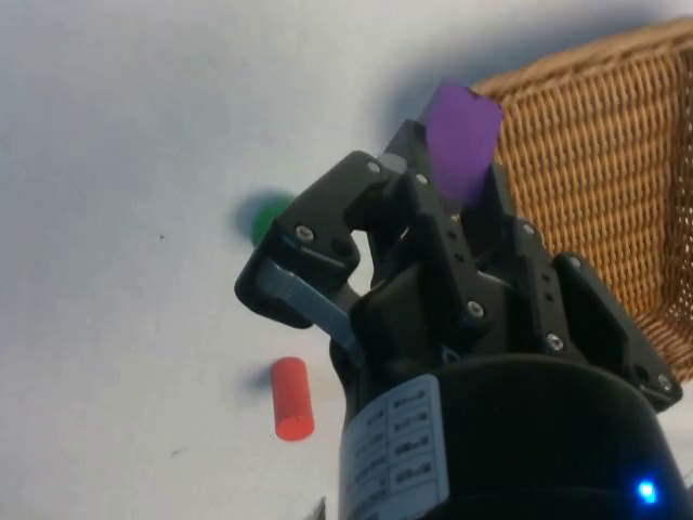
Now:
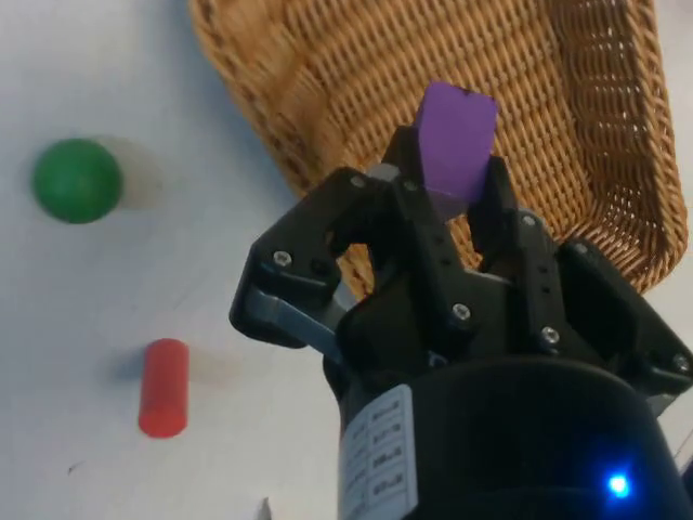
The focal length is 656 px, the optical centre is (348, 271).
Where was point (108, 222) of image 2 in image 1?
hidden
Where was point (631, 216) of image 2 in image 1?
[689, 317]
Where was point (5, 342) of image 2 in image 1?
[167, 341]
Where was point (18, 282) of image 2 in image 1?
[198, 294]
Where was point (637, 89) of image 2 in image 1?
out of view
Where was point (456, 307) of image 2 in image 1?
moved
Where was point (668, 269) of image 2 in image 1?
out of view
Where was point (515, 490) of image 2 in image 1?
on the gripper
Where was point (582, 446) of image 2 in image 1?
on the gripper
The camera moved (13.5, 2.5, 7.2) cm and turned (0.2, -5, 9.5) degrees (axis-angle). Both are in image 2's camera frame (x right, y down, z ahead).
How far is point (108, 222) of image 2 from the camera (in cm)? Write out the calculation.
Match in image 1: hidden, so can't triangulate
Estimated depth ≈ 38.5 cm
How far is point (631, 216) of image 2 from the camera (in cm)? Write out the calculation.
Match in image 1: (689, 317)
Lens distortion: small
With the camera's turn undone = (689, 317) rotated by (-0.2, 5, -9.5) degrees = (769, 257)
Parallax in x = 769 − 631 = 138 px
Pixels from centre = 769 − 348 = 421 px
Depth = (focal length × move right − pixels from centre × move ahead) ÷ parallax = (656 × 13.5 − 421 × 7.2) ÷ 138 = (8856 − 3031.2) ÷ 138 = 5824.8 ÷ 138 = 42.2 cm
